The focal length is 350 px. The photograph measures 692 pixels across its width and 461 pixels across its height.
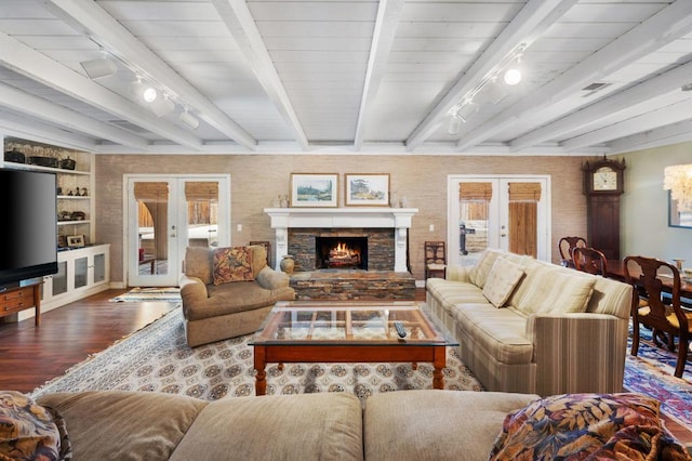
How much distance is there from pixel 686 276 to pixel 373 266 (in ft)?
12.8

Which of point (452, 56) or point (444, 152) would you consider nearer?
point (452, 56)

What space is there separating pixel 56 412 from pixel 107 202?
5781mm

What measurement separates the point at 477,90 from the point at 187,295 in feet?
10.8

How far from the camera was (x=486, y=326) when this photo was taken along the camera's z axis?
264 cm

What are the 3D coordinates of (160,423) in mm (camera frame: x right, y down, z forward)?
(-700, 728, 1328)

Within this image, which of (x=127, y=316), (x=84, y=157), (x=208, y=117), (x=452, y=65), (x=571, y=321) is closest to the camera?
(x=571, y=321)

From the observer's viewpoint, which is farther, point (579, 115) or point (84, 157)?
point (84, 157)

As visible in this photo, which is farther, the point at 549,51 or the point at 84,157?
the point at 84,157

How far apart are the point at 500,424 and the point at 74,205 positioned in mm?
6878

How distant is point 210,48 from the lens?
2535 millimetres

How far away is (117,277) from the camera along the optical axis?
6078mm

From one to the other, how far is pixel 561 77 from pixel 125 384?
435 centimetres

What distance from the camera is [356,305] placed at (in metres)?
3.32

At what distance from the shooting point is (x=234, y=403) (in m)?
1.51

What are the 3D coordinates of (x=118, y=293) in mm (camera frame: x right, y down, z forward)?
(-3664, 1018, 5664)

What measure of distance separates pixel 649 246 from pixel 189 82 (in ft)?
21.8

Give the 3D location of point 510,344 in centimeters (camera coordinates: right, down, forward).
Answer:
(108, 75, 230)

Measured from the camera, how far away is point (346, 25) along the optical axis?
222cm

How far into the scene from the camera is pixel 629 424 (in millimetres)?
803

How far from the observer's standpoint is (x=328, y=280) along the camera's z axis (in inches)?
217

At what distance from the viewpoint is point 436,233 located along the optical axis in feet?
20.2

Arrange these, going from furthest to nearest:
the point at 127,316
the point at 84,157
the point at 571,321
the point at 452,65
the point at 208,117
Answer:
the point at 84,157 > the point at 127,316 > the point at 208,117 > the point at 452,65 > the point at 571,321
